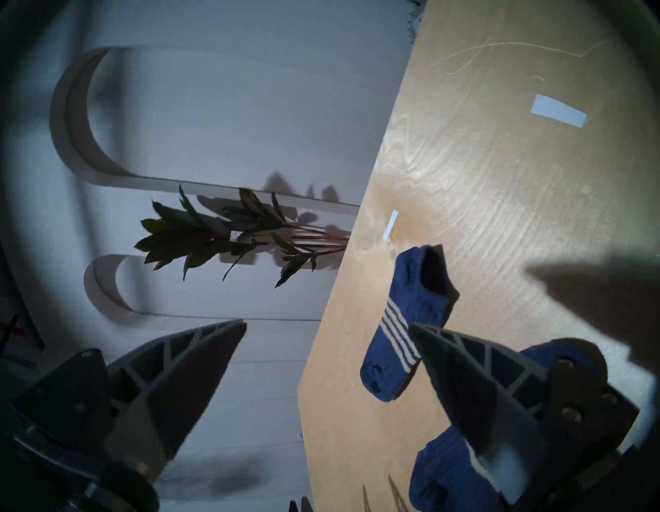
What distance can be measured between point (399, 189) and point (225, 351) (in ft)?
0.93

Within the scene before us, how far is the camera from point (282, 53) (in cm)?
116.4

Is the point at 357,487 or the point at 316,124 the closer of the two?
the point at 357,487

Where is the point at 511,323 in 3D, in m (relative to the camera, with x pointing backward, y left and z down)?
(-0.162, -0.131, 0.048)

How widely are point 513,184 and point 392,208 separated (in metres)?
0.17

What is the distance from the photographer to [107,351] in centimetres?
202.7

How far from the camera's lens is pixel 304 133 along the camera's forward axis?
1.58 metres

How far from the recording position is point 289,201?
1.73 m

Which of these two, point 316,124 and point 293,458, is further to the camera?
point 293,458

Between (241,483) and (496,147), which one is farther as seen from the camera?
(241,483)

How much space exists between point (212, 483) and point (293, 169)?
7.758ft

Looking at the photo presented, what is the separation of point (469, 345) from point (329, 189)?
183.2cm

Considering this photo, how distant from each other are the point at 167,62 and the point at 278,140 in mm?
791

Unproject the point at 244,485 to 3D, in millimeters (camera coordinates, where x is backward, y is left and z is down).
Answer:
(-1584, 609, 1719)

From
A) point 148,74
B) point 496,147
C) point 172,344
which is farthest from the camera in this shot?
point 148,74

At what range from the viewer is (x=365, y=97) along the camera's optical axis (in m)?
1.51

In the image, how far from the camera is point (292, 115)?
4.932ft

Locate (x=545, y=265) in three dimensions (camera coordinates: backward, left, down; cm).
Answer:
(-14.2, -14.1, 0.7)

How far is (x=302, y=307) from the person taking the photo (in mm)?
2468

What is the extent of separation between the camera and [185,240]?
1340mm

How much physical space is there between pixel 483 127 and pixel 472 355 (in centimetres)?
20.1

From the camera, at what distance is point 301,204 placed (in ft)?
5.70

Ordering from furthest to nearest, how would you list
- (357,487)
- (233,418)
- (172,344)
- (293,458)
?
(233,418) > (293,458) > (357,487) > (172,344)
